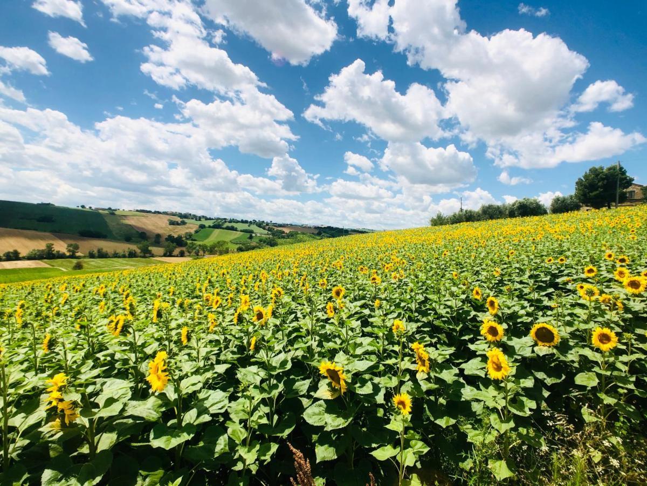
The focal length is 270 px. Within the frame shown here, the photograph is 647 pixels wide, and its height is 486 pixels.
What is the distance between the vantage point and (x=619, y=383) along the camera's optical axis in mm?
3109

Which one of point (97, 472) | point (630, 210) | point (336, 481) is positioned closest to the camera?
point (97, 472)

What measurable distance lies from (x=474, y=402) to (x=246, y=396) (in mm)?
2850

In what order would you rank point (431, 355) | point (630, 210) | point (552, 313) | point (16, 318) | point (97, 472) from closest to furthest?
point (97, 472), point (431, 355), point (552, 313), point (16, 318), point (630, 210)

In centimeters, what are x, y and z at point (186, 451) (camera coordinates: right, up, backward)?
(-128, -193, -247)

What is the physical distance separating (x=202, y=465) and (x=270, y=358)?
3.95 feet

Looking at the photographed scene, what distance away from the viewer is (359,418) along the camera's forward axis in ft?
11.6

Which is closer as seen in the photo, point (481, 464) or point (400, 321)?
point (481, 464)

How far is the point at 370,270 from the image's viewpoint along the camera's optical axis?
9.64 m

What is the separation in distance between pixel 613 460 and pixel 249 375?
13.0 feet

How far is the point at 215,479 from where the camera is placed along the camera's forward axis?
277cm

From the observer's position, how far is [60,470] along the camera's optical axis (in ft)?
6.77

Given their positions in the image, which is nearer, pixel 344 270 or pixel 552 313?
pixel 552 313

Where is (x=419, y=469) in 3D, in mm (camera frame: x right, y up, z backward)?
(1104, -2594, -3043)

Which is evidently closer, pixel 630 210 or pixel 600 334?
pixel 600 334

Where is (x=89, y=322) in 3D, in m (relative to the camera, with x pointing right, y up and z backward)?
(-4.16, -1.41, -4.72)

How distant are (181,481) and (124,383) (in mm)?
1052

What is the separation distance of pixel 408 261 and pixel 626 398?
8.60 m

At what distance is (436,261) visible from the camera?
10.6m

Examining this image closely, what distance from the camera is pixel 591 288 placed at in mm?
4180

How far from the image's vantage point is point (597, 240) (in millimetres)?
9977

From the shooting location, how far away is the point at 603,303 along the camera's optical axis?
13.2 feet

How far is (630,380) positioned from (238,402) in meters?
4.59
